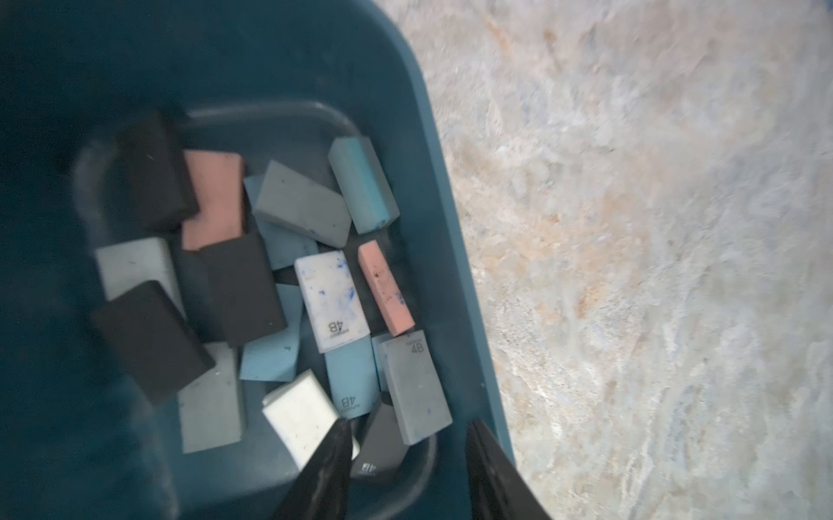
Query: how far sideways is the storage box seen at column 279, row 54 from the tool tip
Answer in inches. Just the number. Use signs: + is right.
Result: -2.3
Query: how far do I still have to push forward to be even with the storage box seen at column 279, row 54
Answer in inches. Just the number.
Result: 3.7
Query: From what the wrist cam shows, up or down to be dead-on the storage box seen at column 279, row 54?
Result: up
